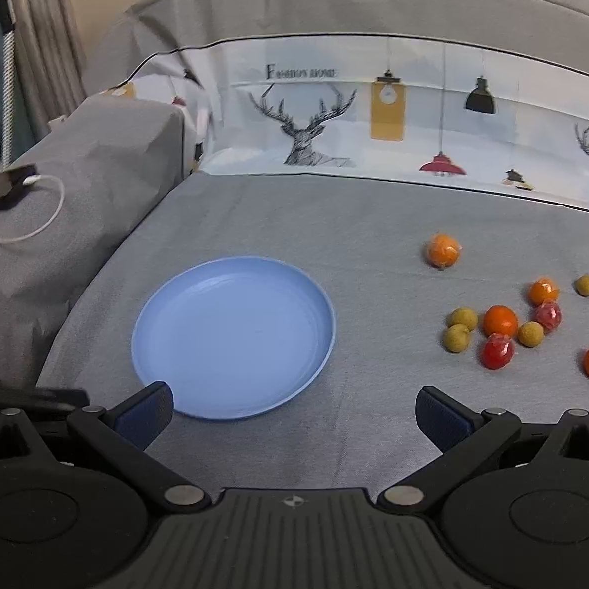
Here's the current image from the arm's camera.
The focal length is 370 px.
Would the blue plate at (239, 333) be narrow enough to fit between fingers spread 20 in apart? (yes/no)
yes

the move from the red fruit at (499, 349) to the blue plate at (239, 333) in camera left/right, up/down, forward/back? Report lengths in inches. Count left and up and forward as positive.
(+10, +1, +2)

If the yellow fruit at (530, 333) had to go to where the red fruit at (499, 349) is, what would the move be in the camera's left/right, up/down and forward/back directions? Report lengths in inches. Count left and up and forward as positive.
(+2, +0, -1)

